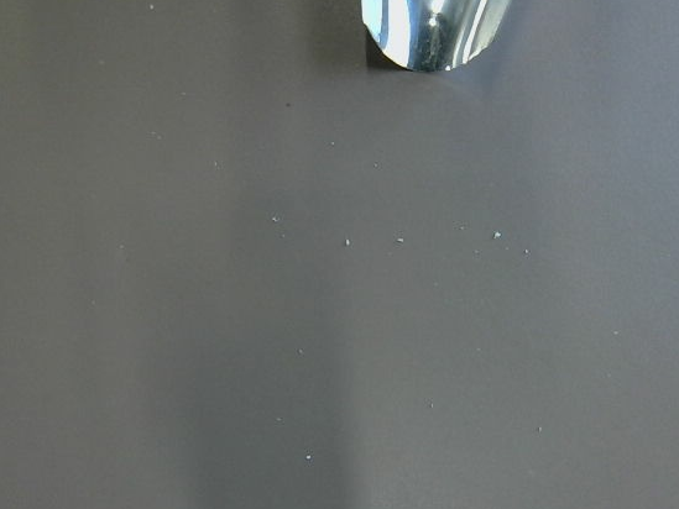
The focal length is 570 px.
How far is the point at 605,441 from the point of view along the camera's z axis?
30.4cm

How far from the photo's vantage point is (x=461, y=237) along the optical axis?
1.017 feet

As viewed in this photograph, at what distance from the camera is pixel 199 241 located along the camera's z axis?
0.321m

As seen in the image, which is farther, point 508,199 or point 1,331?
point 1,331

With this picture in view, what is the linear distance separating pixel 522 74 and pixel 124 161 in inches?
8.86

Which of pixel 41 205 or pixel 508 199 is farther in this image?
pixel 41 205

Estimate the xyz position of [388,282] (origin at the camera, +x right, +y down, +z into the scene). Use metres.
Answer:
(0.027, 0.015, 0.313)

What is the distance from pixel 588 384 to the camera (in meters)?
0.305

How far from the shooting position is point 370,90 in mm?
314

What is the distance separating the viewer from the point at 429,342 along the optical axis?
0.311m

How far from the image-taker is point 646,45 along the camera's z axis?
11.88 inches

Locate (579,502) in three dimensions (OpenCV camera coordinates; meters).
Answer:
(0.128, 0.132, 0.305)

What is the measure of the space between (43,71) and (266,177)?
14.5 centimetres

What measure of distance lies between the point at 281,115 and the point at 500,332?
0.169 meters

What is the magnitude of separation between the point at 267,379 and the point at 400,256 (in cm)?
10.1

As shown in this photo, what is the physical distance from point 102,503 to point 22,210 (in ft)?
0.573

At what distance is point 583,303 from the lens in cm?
30.5

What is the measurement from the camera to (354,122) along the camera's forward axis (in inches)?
12.39

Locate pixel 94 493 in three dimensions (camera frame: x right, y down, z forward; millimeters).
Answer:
(-140, 137, 326)

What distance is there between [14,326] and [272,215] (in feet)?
0.540
